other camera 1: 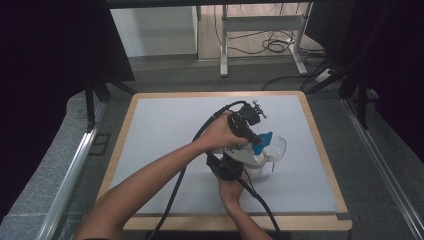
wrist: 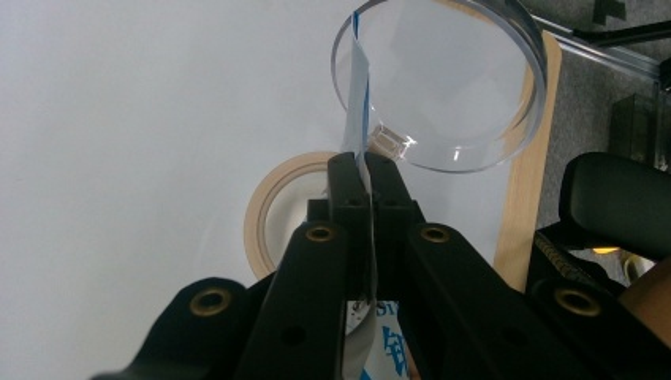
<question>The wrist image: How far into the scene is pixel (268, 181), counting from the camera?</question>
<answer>167 millimeters</answer>
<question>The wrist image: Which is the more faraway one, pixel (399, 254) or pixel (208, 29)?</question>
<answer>pixel (208, 29)</answer>
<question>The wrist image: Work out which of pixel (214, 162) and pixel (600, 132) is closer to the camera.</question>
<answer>pixel (214, 162)</answer>
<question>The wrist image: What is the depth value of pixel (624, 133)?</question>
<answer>1089 millimeters</answer>
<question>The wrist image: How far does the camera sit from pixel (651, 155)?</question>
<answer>1060 millimeters</answer>
